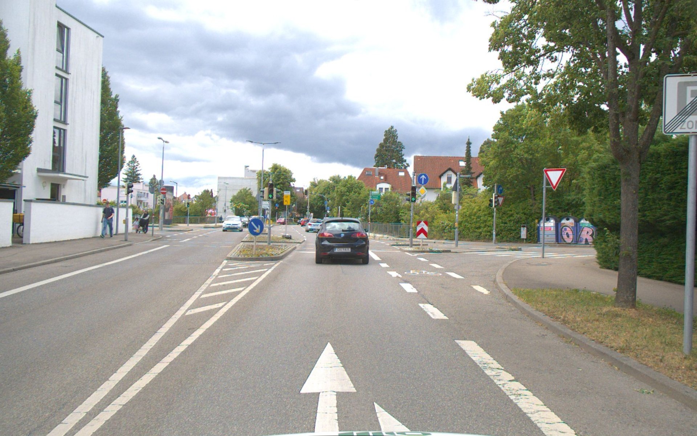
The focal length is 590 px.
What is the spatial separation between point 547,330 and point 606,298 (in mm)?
2737

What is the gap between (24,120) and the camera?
24229 mm

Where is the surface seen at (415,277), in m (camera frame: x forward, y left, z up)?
(14.64, -1.53, -1.50)

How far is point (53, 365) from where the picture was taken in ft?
19.3

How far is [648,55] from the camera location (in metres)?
7.81

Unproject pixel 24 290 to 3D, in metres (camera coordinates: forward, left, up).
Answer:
(11.48, 6.47, -1.42)

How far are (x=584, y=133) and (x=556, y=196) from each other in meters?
29.5

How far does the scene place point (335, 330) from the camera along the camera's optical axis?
25.5 ft

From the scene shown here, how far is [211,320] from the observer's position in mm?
8389

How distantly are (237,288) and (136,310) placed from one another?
3087 millimetres

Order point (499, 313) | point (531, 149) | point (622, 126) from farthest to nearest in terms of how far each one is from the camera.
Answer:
point (531, 149)
point (499, 313)
point (622, 126)

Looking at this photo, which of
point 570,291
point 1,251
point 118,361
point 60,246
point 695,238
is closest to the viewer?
point 118,361

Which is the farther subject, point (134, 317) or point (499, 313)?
point (499, 313)

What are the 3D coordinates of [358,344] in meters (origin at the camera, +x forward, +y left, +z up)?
(6.89, -0.05, -1.46)

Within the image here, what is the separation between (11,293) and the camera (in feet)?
36.2

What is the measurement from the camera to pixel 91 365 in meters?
5.93

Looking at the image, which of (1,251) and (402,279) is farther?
(1,251)

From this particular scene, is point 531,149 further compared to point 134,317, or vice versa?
point 531,149

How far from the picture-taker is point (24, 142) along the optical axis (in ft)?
78.6

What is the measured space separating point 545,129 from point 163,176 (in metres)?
50.1

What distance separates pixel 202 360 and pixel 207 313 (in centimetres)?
306

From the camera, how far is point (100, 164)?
3855 cm

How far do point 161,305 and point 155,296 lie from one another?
1.14 m
